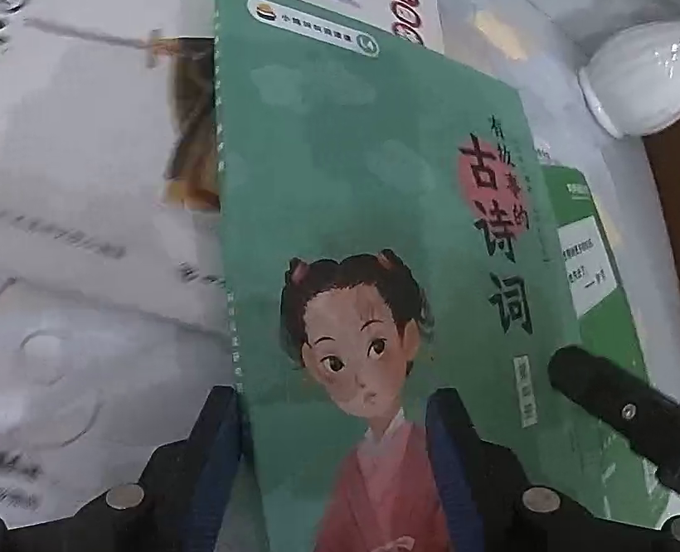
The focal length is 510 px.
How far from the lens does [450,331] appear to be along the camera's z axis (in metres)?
0.16

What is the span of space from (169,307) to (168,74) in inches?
2.89

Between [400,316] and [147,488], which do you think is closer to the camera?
[147,488]

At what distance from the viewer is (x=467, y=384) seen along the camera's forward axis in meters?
0.16

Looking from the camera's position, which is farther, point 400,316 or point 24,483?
point 400,316

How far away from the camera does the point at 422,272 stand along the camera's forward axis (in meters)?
0.16

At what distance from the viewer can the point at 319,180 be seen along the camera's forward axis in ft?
0.49

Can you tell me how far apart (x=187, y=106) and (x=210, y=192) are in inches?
1.17

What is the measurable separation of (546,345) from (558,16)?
368 millimetres

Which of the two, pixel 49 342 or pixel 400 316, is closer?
pixel 49 342

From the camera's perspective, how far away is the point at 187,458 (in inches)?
3.54

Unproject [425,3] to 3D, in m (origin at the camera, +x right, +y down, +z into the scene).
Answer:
(0.046, -0.146, 0.244)

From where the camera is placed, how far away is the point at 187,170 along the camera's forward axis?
13.6 centimetres

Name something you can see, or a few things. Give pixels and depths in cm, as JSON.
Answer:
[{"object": "red robe", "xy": [417, 520], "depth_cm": 13.1}, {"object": "brighter green book", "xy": [596, 258], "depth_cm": 26.1}]

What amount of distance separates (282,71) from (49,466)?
13.3 centimetres

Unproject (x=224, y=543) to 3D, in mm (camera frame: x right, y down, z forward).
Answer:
(-29, 68, 115)

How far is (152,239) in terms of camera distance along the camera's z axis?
125 mm

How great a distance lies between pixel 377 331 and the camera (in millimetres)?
144
